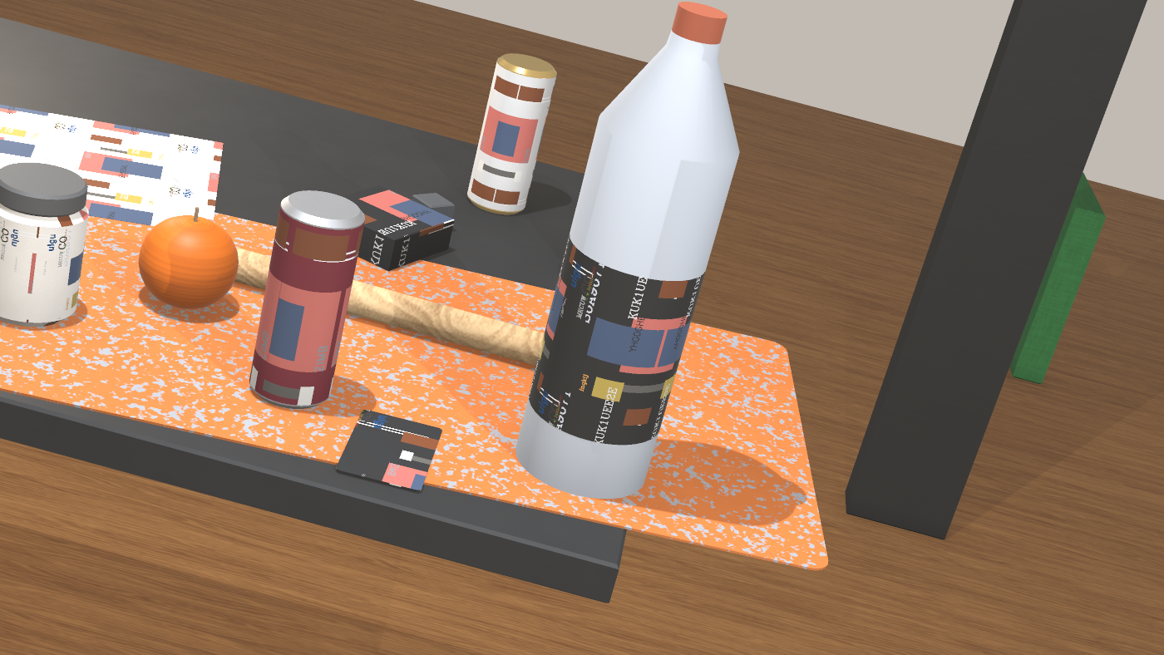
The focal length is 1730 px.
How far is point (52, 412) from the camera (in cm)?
104.4
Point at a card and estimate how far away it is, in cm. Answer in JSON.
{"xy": [390, 450], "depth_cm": 109.3}
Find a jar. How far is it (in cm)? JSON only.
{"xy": [41, 243], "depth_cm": 110.0}
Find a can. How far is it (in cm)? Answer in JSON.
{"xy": [306, 298], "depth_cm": 107.7}
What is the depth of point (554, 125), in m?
4.827
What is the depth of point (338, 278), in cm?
107.9
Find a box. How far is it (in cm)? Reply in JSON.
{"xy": [399, 229], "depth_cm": 136.0}
